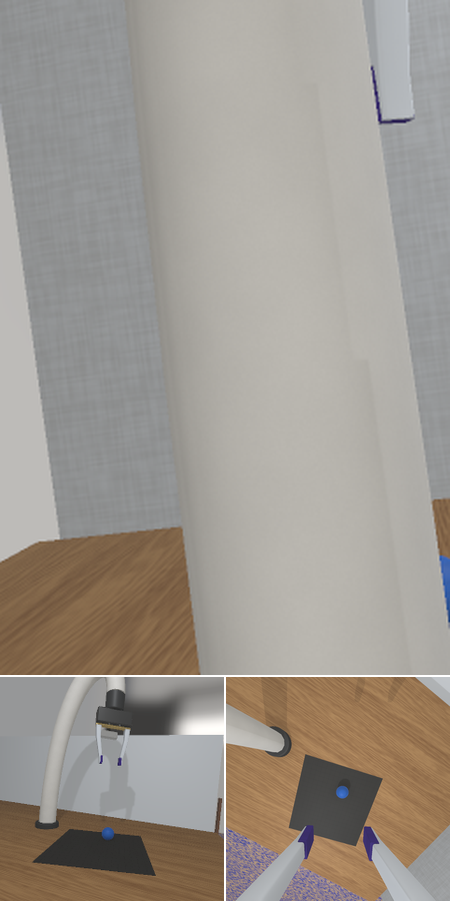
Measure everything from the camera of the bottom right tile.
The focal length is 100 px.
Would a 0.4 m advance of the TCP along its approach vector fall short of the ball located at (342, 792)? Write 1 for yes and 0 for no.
0

